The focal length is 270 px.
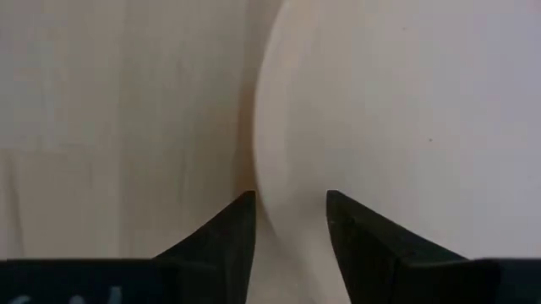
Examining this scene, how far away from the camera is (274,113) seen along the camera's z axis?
103mm

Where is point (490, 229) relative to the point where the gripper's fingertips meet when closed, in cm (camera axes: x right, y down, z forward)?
(7.8, 1.2, 0.0)

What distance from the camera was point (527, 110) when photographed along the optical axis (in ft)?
0.341

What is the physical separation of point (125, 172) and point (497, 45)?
0.487 feet

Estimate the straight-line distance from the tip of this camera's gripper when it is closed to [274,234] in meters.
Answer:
0.018

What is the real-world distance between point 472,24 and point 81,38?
0.143 meters

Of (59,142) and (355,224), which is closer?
(355,224)

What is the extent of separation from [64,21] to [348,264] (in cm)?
12.8

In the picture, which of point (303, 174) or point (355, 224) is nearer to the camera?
point (355, 224)

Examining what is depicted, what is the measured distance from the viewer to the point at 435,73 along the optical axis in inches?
3.98

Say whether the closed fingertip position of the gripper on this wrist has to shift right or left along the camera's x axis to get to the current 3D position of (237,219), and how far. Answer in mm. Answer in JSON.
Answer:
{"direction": "left", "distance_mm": 20}

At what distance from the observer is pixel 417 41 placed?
0.100 metres

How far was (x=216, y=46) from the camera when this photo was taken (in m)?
0.100

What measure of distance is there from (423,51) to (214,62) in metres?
0.077

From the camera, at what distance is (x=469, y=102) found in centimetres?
10.2

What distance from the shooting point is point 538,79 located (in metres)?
0.103

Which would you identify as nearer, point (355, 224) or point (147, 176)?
point (355, 224)

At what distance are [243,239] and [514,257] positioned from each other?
114 millimetres

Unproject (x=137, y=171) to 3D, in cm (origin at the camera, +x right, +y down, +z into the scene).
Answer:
(-5.1, 0.7, 10.5)

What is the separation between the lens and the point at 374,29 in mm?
99

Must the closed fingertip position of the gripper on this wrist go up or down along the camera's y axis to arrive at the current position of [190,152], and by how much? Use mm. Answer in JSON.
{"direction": "up", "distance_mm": 19}

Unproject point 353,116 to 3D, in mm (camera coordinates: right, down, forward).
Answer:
(32, -14, 105)

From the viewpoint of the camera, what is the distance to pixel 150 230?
10.8 cm

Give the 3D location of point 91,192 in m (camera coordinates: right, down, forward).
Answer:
(-0.069, 0.015, 0.105)
